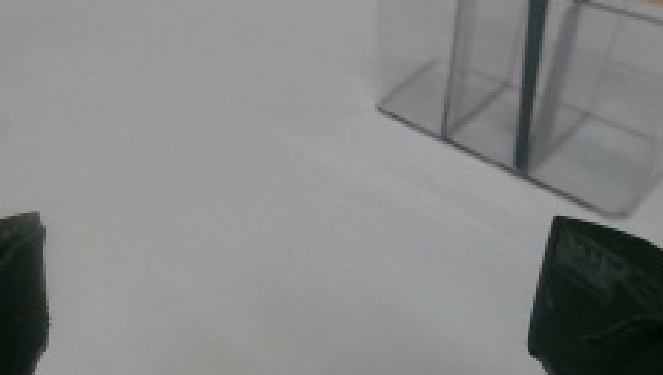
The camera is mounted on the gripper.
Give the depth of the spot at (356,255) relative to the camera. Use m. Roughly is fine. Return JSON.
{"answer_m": 0.26}
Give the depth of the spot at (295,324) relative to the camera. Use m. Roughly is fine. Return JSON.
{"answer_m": 0.24}
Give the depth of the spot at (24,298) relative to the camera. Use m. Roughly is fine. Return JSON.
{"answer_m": 0.07}
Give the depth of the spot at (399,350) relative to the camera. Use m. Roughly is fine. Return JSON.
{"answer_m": 0.23}
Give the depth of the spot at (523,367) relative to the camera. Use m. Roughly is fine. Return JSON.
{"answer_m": 0.23}
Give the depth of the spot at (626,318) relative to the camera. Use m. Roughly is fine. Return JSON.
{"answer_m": 0.08}
